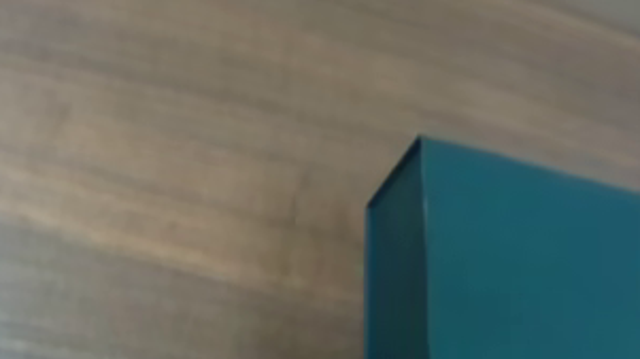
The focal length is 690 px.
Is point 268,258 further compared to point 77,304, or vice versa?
point 268,258

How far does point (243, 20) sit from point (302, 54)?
2.13 inches

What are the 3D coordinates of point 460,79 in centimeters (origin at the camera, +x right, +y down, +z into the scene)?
(11.3, -8.0, 60.0)

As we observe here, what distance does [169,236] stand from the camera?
417 mm

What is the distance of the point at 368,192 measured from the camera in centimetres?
49.3

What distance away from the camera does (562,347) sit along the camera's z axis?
36.8 centimetres

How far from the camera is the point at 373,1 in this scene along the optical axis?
0.62m

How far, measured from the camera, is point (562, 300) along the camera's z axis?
15.20 inches

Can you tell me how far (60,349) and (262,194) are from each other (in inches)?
6.64

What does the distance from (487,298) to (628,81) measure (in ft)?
1.29

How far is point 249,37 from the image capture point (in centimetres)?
54.4

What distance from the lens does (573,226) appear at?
421 millimetres

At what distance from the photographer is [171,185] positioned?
439 mm

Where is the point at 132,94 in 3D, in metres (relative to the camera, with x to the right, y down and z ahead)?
(-0.130, -0.059, 0.473)

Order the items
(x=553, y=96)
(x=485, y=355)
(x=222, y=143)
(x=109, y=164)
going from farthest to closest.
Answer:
(x=553, y=96), (x=222, y=143), (x=109, y=164), (x=485, y=355)

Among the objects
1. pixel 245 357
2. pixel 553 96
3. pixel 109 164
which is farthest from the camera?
pixel 553 96

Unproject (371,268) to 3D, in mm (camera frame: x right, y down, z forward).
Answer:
(32, 58, 447)

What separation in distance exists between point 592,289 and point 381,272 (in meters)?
0.12

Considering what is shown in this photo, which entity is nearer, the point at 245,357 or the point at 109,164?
the point at 245,357

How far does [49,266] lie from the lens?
37.8 centimetres

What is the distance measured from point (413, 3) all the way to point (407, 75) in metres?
0.09

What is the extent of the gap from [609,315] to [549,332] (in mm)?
43

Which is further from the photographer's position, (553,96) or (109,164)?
(553,96)
